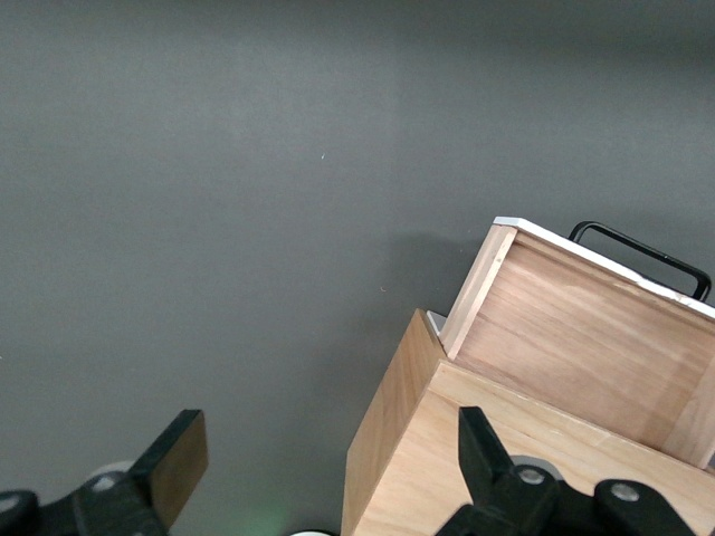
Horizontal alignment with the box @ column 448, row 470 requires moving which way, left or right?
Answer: Right.
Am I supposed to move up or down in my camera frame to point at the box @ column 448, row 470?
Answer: Down.
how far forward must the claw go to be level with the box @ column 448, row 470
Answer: Approximately 26.7cm.
